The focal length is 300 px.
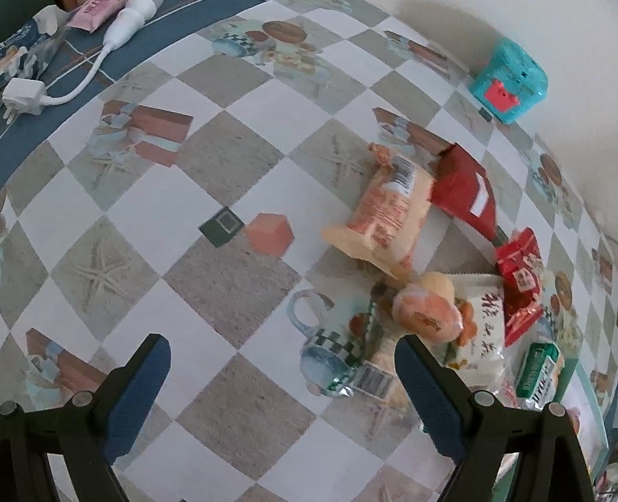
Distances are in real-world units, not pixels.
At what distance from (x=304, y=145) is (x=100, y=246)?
0.17 meters

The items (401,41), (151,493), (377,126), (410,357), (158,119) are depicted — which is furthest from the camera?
(401,41)

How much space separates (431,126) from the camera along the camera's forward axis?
260 mm

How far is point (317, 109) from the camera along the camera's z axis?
0.23 metres

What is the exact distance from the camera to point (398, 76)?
0.27 meters

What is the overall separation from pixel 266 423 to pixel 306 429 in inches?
1.01

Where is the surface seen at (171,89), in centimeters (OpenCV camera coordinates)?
(-11.6, -14.4, 21.0)

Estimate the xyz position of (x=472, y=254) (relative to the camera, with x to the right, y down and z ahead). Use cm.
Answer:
(14.2, 0.2, 22.8)

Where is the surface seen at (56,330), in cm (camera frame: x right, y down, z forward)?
(-17.0, 5.4, 14.1)

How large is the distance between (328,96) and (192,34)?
16.7cm

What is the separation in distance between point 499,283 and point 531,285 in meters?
0.03

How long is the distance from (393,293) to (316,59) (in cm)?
23.4

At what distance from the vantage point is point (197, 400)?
154 millimetres

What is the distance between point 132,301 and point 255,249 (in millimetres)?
88

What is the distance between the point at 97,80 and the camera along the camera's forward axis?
198mm

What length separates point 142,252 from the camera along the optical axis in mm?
171

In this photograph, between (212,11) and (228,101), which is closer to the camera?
(228,101)

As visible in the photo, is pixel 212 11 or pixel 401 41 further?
pixel 401 41

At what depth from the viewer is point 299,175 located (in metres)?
0.21

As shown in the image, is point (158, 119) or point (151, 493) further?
point (158, 119)

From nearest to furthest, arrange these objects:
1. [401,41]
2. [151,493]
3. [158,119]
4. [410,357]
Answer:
[410,357] → [151,493] → [158,119] → [401,41]

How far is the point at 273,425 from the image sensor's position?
0.524 feet

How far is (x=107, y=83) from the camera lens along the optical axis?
199 millimetres
